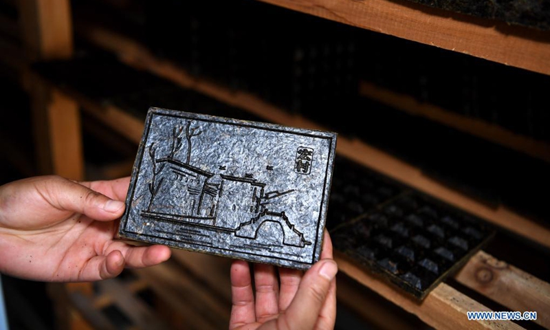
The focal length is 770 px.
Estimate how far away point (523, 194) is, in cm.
75.1
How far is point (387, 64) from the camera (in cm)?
92.2
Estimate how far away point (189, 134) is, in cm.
68.4
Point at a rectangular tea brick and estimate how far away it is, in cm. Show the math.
Location: (229, 188)
Edges: (133, 176), (326, 199)
Size in pixels = sqrt((326 - 133)^2 + (199 - 176)^2) = 194 px
Physical size ≈ 16.8 cm
Depth = focal length * physical size / size in pixels = 770 * 16.8 / 194 = 66.7 cm
